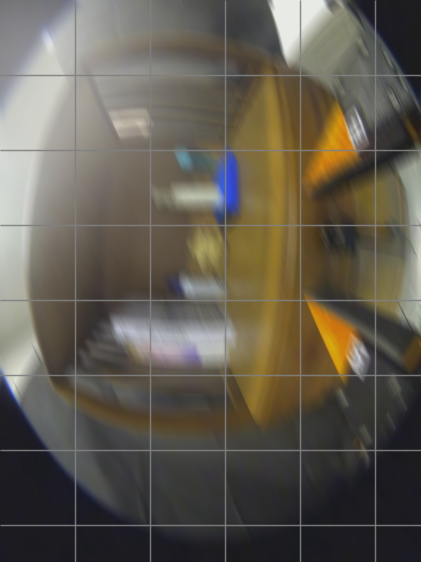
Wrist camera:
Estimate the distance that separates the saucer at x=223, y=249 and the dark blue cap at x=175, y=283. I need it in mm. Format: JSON {"value_mm": 136}
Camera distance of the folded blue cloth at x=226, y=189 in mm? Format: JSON {"value_mm": 368}
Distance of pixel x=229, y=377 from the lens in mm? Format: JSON {"value_mm": 360}
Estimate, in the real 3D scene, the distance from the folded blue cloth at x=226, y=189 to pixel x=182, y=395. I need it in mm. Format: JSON {"value_mm": 398}
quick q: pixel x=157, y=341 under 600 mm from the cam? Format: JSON {"value": true}
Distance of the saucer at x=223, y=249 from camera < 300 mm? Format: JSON {"value": false}
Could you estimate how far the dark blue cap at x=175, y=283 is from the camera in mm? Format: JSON {"value_mm": 417}
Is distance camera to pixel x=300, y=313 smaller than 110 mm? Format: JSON {"value": false}
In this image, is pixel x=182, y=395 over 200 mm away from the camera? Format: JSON {"value": true}
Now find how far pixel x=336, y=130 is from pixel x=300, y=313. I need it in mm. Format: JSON {"value_mm": 187}
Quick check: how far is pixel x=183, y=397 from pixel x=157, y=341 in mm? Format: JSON {"value_mm": 115}
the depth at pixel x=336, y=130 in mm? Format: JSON {"value_mm": 65}
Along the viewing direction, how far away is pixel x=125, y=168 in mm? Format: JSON {"value_mm": 465}
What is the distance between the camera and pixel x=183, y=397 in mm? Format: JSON {"value_mm": 321}
